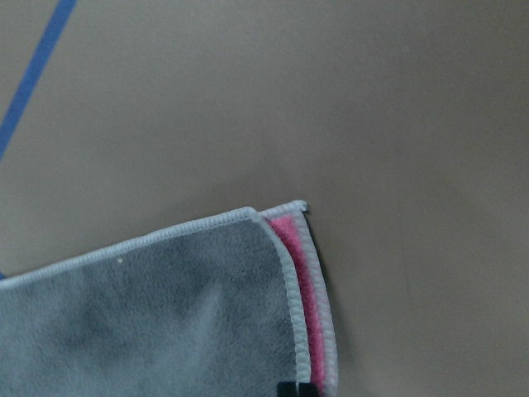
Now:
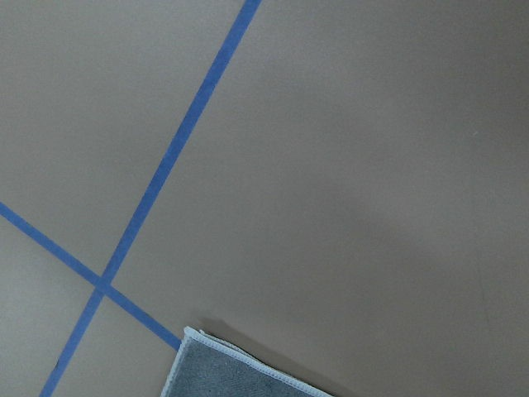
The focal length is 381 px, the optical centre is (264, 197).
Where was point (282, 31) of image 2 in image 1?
out of view
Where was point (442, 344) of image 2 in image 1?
[355, 321]
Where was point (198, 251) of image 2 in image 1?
[65, 200]
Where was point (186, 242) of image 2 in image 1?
[50, 188]
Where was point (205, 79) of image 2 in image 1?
out of view
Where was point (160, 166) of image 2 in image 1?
[18, 89]
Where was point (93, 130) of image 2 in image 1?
out of view
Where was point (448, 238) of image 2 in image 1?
[365, 186]
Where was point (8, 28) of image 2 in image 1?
out of view
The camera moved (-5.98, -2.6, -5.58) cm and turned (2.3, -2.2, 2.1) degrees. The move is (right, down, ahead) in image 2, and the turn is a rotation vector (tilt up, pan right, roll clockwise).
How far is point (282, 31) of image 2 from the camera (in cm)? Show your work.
Match in image 1: out of view, so can't triangulate
Depth ≈ 25.2 cm
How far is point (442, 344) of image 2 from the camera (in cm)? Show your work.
Match in image 1: (355, 321)
Lens distortion: small
With the camera's turn undone = (355, 321) rotated by (-2.3, 2.2, -2.1) degrees = (377, 336)
Shift in x = 377 - 442 = -65 px
Pixels from centre = 377 - 264 = 113 px
Depth = (focal length · move right - pixels from centre · move ahead) / shift = (381 · (-5.98) - 113 · (-5.58)) / (-65) = (-2278.38 - (-630.54)) / (-65) = -1647.84 / (-65) = 25.4 cm
